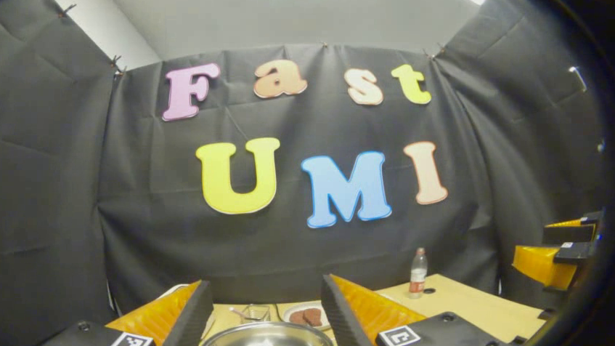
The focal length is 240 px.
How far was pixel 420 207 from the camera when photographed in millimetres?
987

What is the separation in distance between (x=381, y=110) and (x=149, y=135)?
1146mm

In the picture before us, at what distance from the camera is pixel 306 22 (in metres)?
2.206

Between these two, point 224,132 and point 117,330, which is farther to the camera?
point 224,132

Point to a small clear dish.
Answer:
(252, 312)

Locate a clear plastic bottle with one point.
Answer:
[418,272]

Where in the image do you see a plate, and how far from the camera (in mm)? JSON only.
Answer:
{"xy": [307, 316], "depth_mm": 670}

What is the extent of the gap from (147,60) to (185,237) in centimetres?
256.3

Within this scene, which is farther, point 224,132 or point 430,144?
point 430,144

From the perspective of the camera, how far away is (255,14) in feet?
6.606

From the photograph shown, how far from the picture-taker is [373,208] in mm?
961

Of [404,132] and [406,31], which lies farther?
[406,31]

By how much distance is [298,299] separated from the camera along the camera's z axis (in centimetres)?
85.0

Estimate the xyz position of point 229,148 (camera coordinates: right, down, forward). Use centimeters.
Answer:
(-32.7, -11.9, 93.2)

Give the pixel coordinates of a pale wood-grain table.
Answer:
(468, 306)

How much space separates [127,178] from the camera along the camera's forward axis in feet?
2.630

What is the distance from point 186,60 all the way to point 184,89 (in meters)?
0.286

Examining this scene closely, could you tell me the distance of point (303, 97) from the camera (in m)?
1.067

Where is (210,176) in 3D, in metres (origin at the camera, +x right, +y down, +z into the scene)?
(-0.395, 0.018, 0.886)

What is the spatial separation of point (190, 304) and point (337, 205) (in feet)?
2.872

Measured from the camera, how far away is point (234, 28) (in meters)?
2.167
